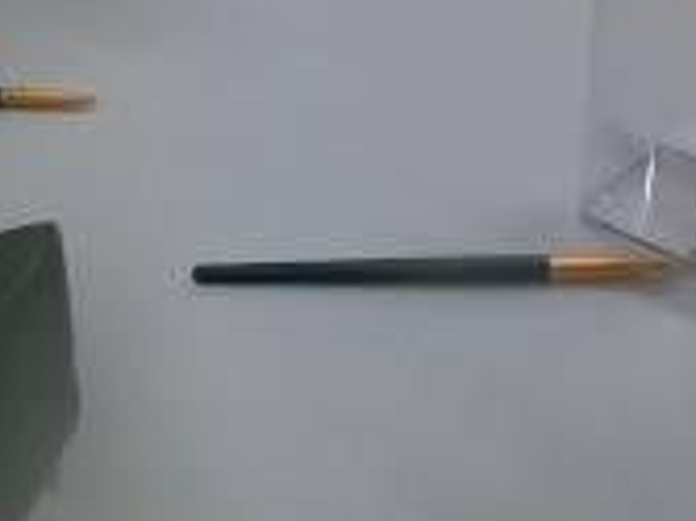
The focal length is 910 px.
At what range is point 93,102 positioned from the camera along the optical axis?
378 millimetres

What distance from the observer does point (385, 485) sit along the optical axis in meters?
0.218

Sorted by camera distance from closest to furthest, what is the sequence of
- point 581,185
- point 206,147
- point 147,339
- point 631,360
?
point 631,360 < point 147,339 < point 581,185 < point 206,147

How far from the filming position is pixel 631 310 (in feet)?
0.843

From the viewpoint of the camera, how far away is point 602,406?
23.1 centimetres

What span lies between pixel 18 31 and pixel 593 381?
0.332 metres

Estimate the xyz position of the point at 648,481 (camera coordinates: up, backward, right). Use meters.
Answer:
(-0.052, -0.212, 0.071)

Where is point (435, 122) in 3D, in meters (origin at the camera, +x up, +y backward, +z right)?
(0.053, -0.346, 0.034)

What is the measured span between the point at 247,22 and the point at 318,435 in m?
0.258

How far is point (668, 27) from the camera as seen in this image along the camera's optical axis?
0.232m

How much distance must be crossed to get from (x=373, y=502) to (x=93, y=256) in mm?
133

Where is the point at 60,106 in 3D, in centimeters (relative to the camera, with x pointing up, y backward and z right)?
(6.3, -37.4, -11.7)

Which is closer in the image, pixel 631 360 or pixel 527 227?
pixel 631 360

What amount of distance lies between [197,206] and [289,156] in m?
0.041

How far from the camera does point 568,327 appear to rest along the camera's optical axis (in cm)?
25.4

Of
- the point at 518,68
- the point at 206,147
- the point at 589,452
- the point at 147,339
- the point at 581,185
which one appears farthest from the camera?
the point at 518,68

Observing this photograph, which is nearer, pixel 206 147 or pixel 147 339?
pixel 147 339

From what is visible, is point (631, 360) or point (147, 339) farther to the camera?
point (147, 339)

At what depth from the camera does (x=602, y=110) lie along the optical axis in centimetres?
26.2

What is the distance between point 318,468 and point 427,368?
42mm

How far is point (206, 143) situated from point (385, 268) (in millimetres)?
108

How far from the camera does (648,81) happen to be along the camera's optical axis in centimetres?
24.5

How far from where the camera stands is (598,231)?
0.287 metres
